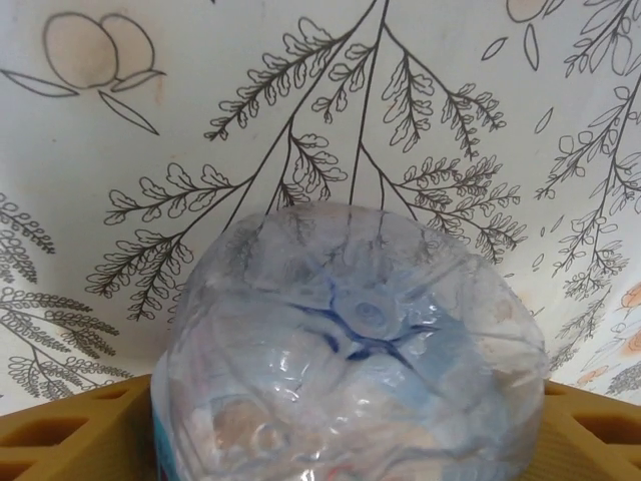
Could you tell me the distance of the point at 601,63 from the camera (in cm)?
7.8

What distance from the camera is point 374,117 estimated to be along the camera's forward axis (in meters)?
0.071

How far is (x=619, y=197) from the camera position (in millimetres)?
110

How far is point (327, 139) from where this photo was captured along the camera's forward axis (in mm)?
71

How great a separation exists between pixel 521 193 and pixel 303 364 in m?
0.070

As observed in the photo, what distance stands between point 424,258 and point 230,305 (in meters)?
0.038

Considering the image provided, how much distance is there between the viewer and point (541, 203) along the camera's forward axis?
0.101 metres

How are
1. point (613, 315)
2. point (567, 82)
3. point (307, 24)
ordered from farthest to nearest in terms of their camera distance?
point (613, 315) → point (567, 82) → point (307, 24)

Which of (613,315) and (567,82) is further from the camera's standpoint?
(613,315)

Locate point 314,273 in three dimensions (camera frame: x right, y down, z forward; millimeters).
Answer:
(0, 6, 71)

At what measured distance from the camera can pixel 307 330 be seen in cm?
6.6

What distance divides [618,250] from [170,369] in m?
0.141

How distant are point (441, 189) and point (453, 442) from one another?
0.166 ft

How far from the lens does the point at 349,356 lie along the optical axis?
6.4 centimetres

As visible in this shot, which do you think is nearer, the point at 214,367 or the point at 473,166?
the point at 214,367

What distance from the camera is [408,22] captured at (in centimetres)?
6.2

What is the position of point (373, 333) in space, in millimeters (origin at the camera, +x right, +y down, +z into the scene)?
(10, 15, 66)

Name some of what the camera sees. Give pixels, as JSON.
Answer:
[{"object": "clear bottle", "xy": [351, 371]}]
